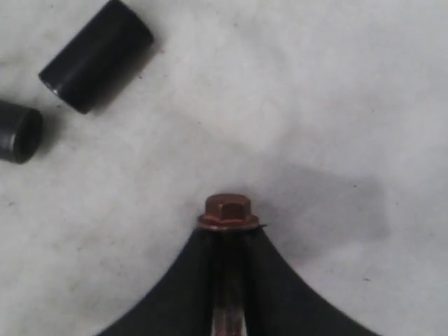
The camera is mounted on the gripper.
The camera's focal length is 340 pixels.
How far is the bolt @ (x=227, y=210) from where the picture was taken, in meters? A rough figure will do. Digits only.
0.11

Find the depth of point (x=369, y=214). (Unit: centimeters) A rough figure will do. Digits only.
14

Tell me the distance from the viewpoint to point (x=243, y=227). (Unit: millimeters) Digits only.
106

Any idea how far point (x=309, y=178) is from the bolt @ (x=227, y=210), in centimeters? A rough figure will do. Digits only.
4

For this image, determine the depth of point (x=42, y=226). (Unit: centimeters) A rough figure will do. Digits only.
12

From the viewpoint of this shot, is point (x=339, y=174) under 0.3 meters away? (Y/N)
Y

